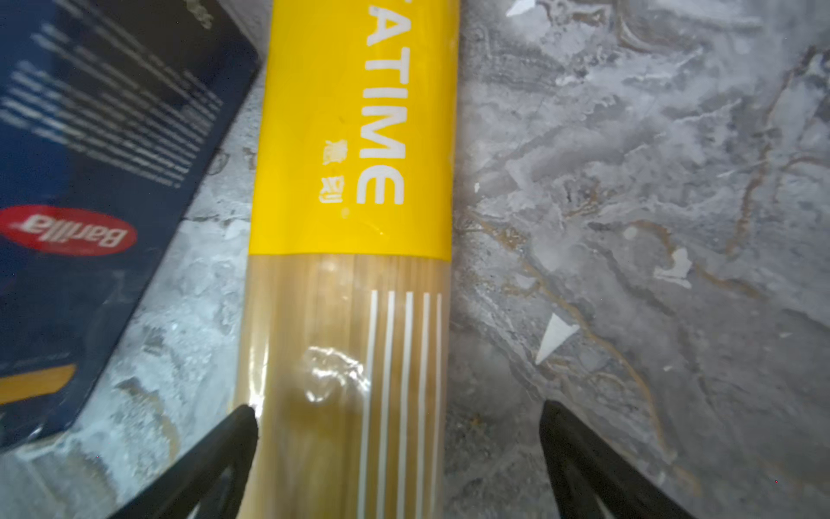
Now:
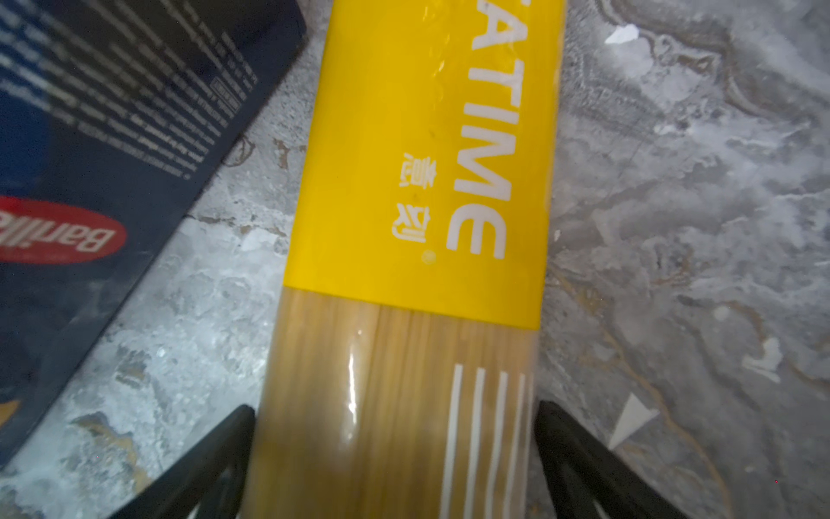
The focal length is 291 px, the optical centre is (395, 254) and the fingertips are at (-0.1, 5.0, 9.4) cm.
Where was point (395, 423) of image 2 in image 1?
[334, 343]
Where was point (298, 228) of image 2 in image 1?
[255, 210]
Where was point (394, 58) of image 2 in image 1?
[309, 67]
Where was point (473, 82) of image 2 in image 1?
[369, 71]
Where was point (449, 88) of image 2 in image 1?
[351, 80]
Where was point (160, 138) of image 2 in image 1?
[149, 156]
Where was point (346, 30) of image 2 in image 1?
[280, 51]
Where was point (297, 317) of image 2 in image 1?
[259, 276]
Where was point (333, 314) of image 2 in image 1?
[283, 268]
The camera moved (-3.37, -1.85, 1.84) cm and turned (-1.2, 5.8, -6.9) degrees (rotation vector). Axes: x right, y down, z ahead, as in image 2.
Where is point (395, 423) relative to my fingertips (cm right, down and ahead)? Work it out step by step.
Same point in image 1: (334, 343)
Lens distortion: small
Without the rotation = (334, 343) rotated by (1.2, -5.8, 6.9) degrees = (293, 329)
Shift in x = 293 − 395 = -102 px
Pixels from centre = 293 − 395 = -102 px
Depth = (focal length × move right − pixels from centre × move ahead) ÷ shift = (291 × (-3.37) − (-102) × 1.84) ÷ (-102) = (-980.67 − (-187.68)) ÷ (-102) = -792.99 ÷ (-102) = 7.8 cm
Right of the camera ≈ 0.0 cm
Down from the camera ≈ 4.2 cm
From the fingertips = (right, down, depth) − fingertips = (0.0, 4.2, 7.8) − (-0.1, 5.0, 9.4) = (0.1, -0.8, -1.6) cm
If I closed now, would that point be between the fingertips? maybe
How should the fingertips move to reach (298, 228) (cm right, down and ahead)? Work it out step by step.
Same point in image 1: (255, 210)
Lens distortion: small
Without the rotation = (255, 210) rotated by (1.2, -5.8, 6.9) degrees = (223, 182)
Shift in x = 223 − 298 = -75 px
Pixels from centre = 223 − 395 = -172 px
Depth = (focal length × move right − pixels from centre × move ahead) ÷ shift = (291 × (-3.37) − (-172) × 1.84) ÷ (-75) = (-980.67 − (-316.48)) ÷ (-75) = -664.19 ÷ (-75) = 8.9 cm
Right of the camera = (x − centre x) × depth ÷ focal length = (298 − 395) × 8.9 ÷ 291 = -3.0 cm
Down from the camera = (y − centre y) × depth ÷ focal length = (228 − 254) × 8.9 ÷ 291 = -0.8 cm
From the fingertips = (right, down, depth) − fingertips = (-3.0, -0.8, 8.9) − (-0.1, 5.0, 9.4) = (-2.9, -5.8, -0.5) cm
If I closed now, would that point be between the fingertips? no
